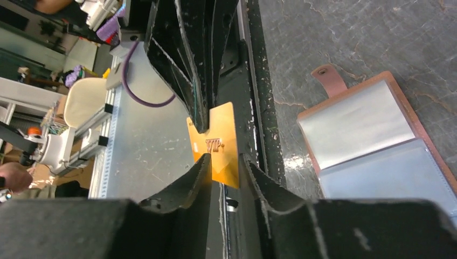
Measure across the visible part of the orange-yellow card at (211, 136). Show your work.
Actual span ≈ 5.2 cm
Edges: (209, 110), (216, 180)
Span in the image = √((216 - 209)² + (180 - 110)²) = 70 px
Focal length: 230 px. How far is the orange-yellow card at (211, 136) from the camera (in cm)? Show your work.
Depth = focal length × actual span / span in the image = 230 × 5.2 / 70 = 17.1 cm
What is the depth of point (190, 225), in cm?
5.9
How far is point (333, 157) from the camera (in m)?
0.243
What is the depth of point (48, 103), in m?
3.078
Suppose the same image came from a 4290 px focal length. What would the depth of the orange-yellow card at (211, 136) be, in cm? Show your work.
Depth = focal length × actual span / span in the image = 4290 × 5.2 / 70 = 318.7 cm
